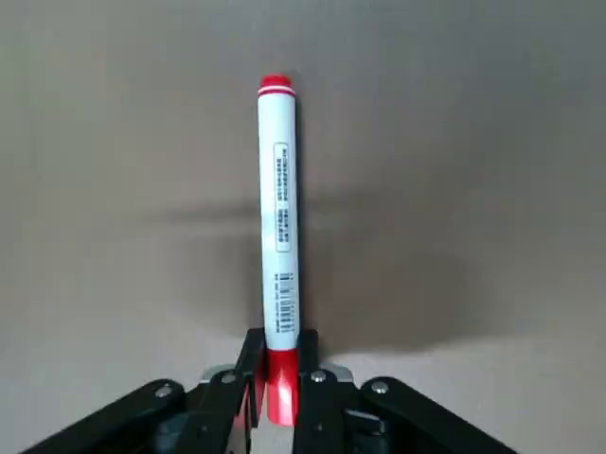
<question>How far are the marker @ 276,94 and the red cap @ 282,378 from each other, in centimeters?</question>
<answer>I'd say 11.0 cm.</answer>
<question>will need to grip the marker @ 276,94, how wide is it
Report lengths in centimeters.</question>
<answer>I'd put it at 1.3 cm.</answer>
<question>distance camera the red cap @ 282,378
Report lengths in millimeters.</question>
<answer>It's 139 mm away.</answer>
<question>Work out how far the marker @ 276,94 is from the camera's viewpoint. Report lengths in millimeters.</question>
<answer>142 mm from the camera.</answer>
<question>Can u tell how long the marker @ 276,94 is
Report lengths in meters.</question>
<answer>Around 0.135 m, longest side.</answer>
